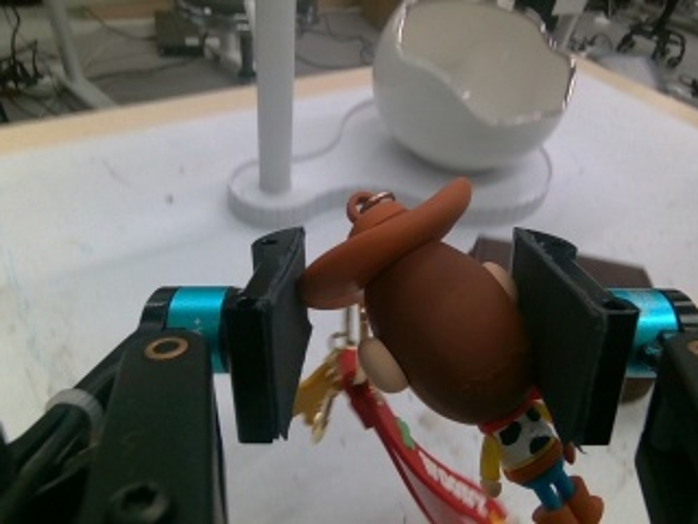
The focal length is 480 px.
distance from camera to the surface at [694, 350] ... 68 millimetres.
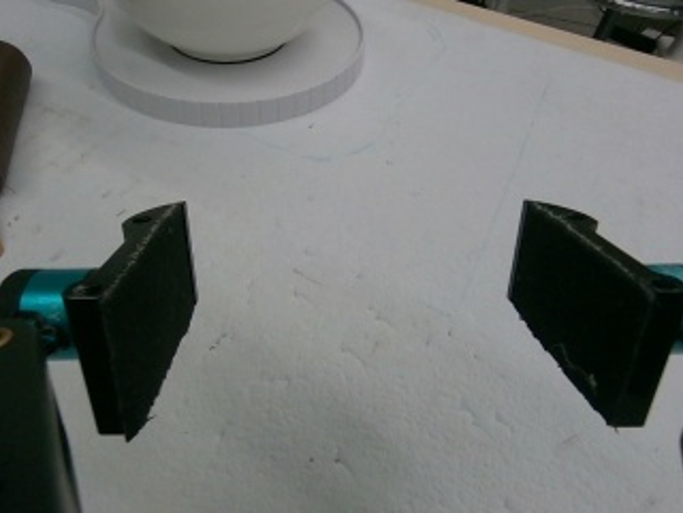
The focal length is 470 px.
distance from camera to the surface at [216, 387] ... 155 millimetres.
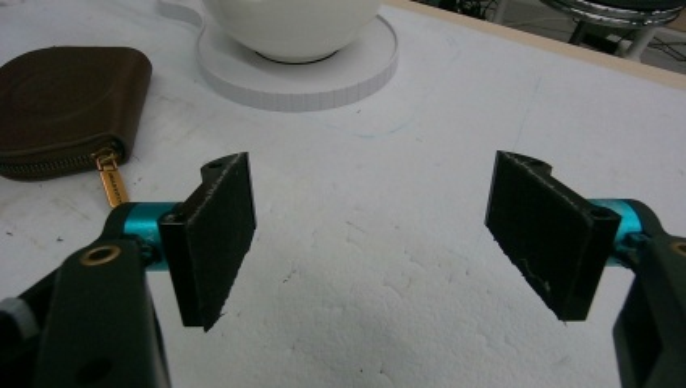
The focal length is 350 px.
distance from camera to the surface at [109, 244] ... 71 millimetres.
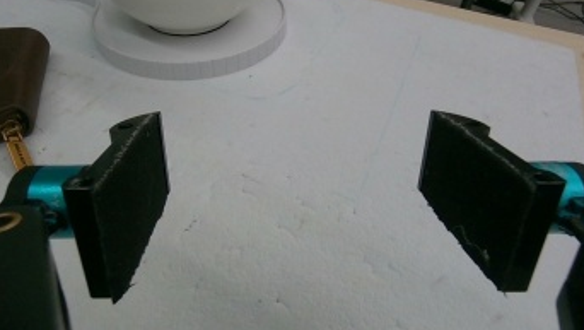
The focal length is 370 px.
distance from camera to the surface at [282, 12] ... 324 millimetres.
